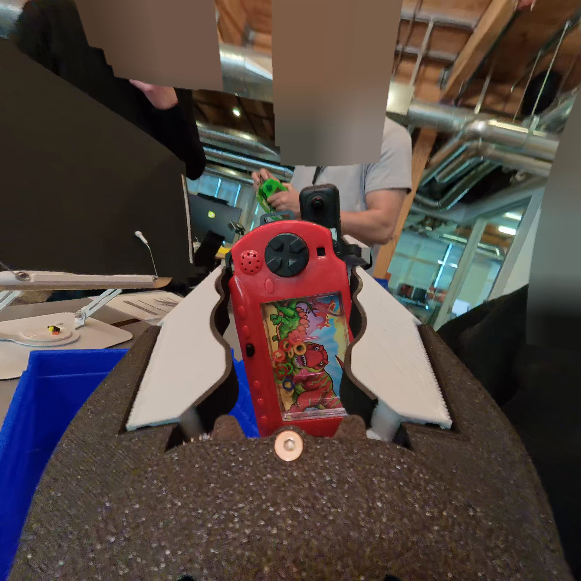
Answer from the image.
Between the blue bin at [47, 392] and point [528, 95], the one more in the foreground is the blue bin at [47, 392].
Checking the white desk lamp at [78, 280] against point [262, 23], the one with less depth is the white desk lamp at [78, 280].
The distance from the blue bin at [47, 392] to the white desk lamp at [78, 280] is 16.8 cm.
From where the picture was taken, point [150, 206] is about 49.2 cm away.
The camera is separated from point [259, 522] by 4.2 cm.
